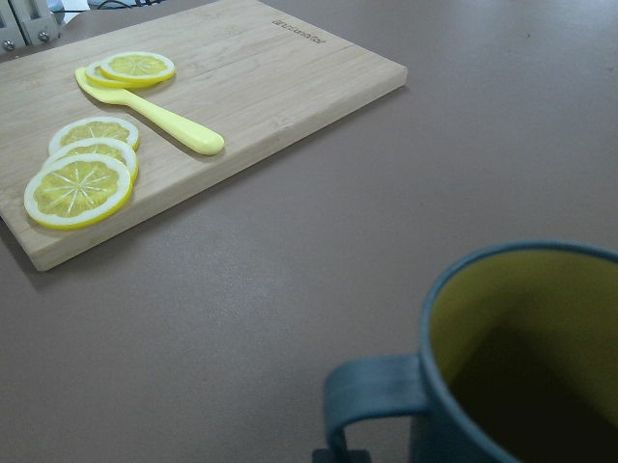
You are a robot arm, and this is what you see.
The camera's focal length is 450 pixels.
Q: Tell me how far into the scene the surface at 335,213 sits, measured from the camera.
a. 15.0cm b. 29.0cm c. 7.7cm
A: b. 29.0cm
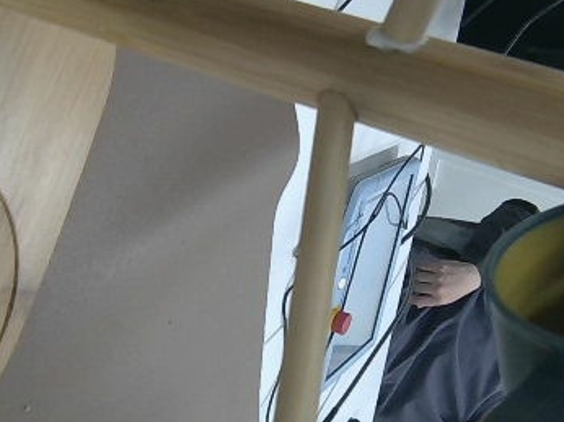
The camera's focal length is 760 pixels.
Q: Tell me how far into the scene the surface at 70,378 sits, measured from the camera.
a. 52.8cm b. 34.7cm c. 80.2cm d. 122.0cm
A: b. 34.7cm
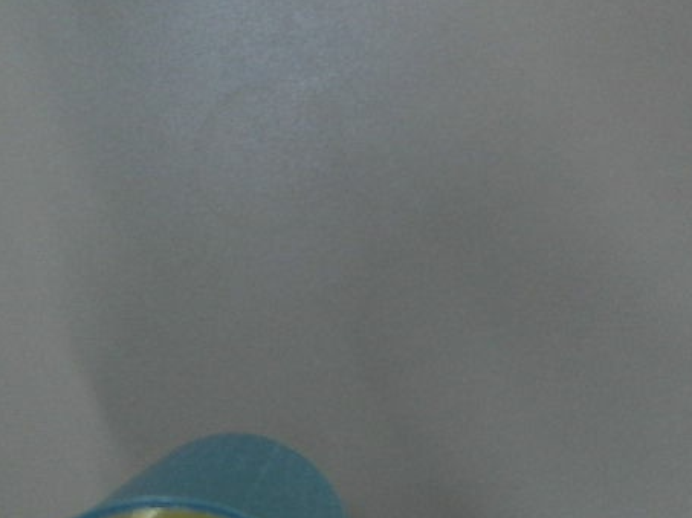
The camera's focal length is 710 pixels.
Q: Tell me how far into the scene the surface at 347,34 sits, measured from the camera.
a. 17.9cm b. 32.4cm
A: b. 32.4cm
